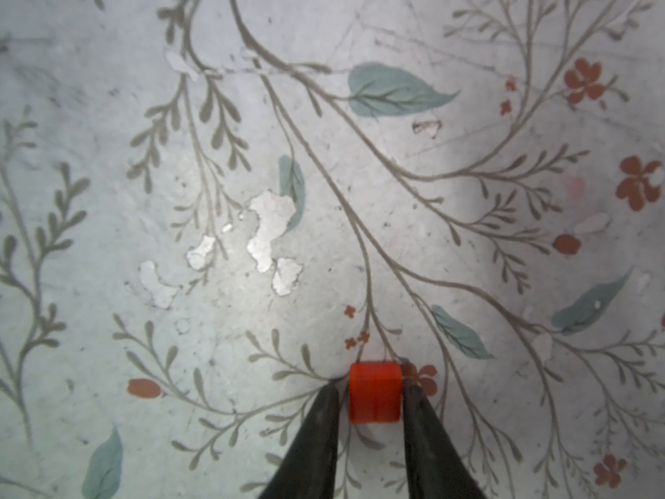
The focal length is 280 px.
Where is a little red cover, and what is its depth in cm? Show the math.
Pixel: (374, 400)
Edge pixels: (348, 393), (403, 392)
Size in pixels = √((403 − 348)² + (393 − 392)²) = 55 px
Physical size ≈ 1.8 cm
Depth = focal length × physical size / size in pixels = 280 × 1.8 / 55 = 9.2 cm
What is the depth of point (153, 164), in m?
0.08
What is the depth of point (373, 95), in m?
0.08
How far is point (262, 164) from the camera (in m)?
0.08
